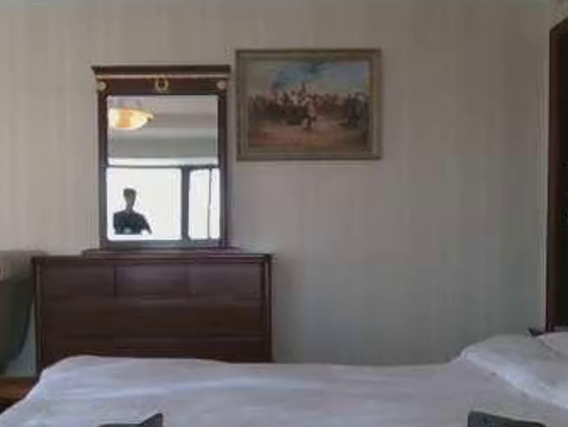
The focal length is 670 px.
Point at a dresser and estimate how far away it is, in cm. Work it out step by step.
Pixel: (116, 301)
Endpoints: (34, 310), (269, 303)
Apparent size = sqrt((269 - 34)**2 + (310 - 303)**2) = 235 px
Real size ~ 113.2 cm
Distance = focal length * real size / apparent size = 670 * 113.2 / 235 = 322.7 cm
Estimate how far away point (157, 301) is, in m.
3.224
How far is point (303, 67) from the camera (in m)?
3.662
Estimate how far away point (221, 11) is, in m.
3.650
